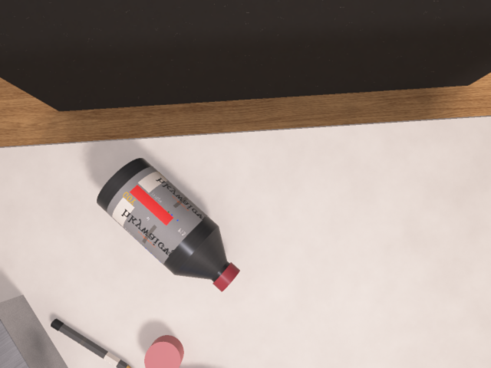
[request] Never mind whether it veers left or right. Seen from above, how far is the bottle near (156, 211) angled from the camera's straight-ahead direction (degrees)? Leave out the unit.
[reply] 50
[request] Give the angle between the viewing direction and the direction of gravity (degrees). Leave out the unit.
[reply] 5
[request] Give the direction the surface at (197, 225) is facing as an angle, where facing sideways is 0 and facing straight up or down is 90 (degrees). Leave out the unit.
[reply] 48
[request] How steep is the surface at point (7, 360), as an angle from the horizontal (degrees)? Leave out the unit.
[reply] 0
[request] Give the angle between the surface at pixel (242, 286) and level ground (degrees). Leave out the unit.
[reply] 0
